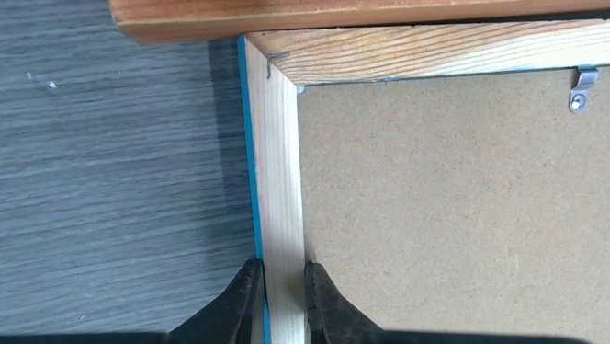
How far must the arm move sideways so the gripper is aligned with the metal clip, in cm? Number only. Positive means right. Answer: 11.4
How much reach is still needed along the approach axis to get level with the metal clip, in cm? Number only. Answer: 5.4
